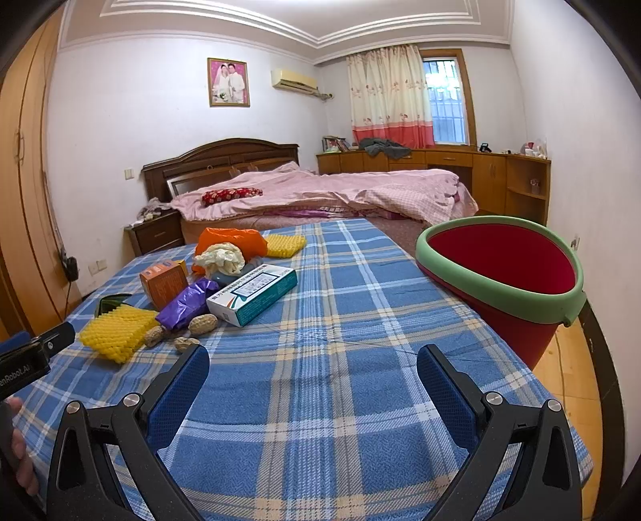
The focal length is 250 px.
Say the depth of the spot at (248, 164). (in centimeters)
249.6 cm.
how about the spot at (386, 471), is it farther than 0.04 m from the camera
Yes.
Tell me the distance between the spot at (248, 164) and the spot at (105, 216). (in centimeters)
161.3 cm.
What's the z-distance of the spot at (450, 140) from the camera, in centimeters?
275.4 cm.
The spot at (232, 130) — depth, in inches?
90.7 in.
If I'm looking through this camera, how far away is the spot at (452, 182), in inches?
58.9 in.
